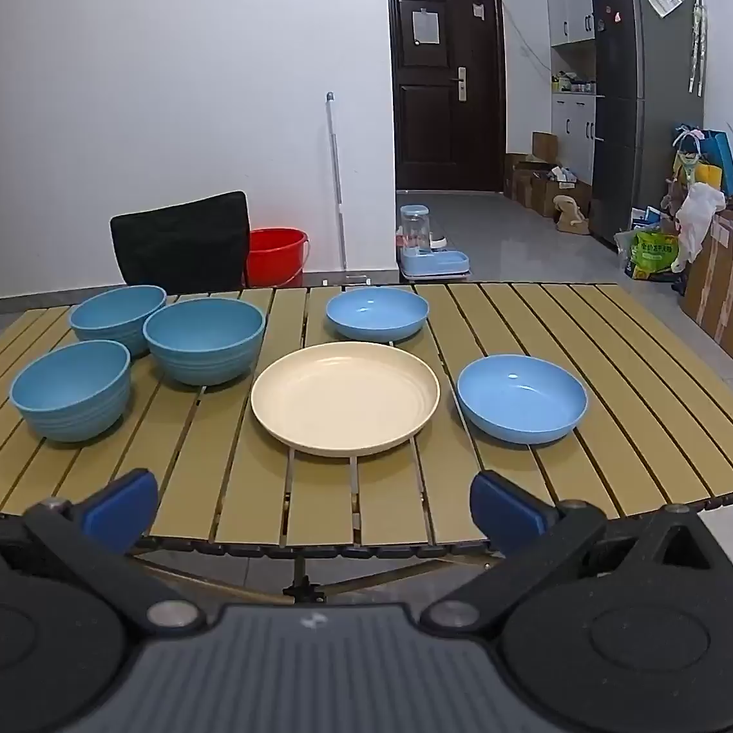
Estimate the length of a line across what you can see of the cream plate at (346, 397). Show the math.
Physical size ~ 19.4 cm
Opposite edges: (250, 392), (438, 406)
Size in the image = sqrt((438 - 250)**2 + (406 - 392)**2) = 189 px
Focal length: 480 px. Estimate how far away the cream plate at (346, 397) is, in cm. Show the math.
Distance from the camera = focal length * physical size / size in the image = 480 * 19.4 / 189 = 49.3 cm
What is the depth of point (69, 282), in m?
2.113
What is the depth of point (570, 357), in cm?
57.2
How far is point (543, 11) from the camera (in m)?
2.997
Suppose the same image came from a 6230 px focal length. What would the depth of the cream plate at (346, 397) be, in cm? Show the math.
Distance from the camera = focal length * physical size / size in the image = 6230 * 19.4 / 189 = 639.5 cm
